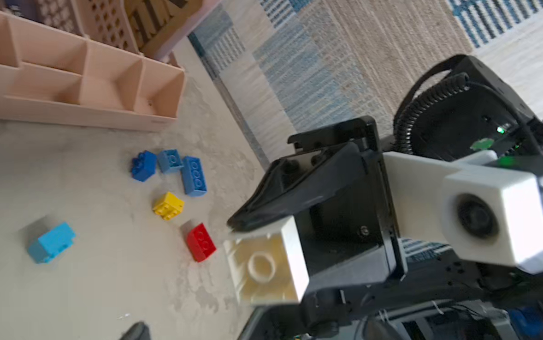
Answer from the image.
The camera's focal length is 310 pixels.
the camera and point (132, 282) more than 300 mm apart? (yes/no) yes
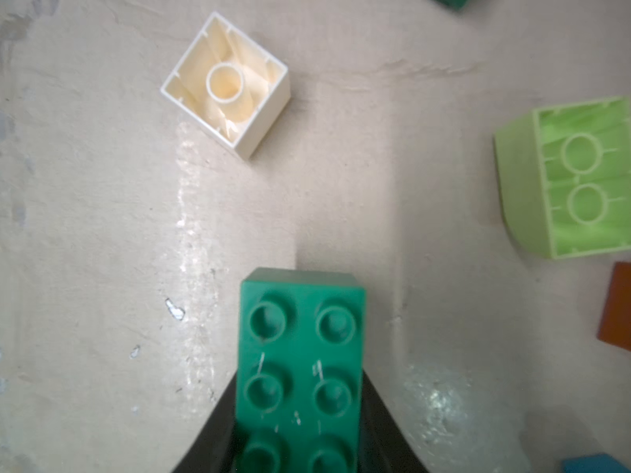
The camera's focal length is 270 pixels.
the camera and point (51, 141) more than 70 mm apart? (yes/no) yes
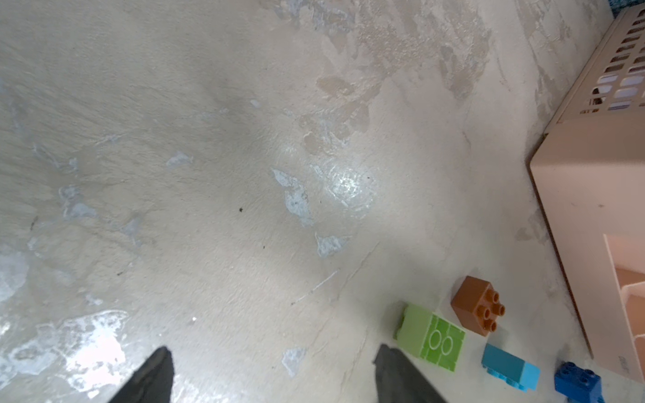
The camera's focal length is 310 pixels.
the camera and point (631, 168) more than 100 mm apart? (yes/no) yes
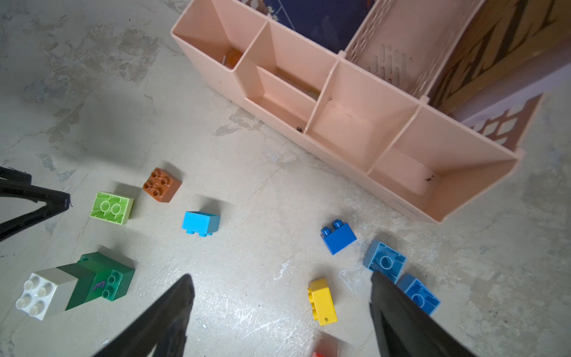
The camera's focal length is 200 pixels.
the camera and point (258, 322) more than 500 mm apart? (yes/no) no
